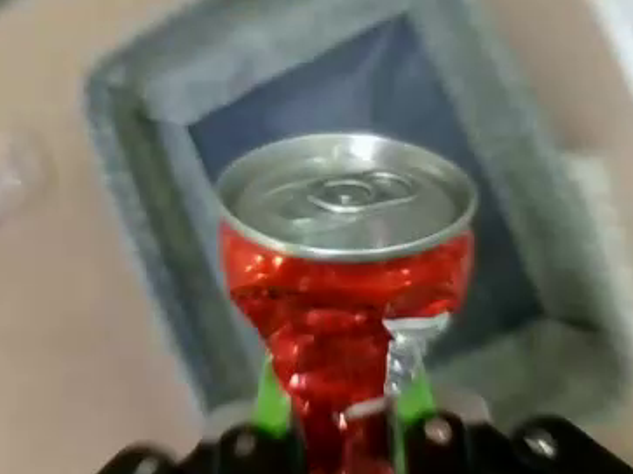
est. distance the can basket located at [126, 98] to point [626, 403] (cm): 33
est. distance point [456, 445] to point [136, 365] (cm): 37
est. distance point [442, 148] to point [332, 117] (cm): 7
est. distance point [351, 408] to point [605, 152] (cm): 30
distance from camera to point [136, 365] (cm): 43
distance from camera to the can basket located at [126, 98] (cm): 37
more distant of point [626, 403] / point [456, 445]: point [626, 403]
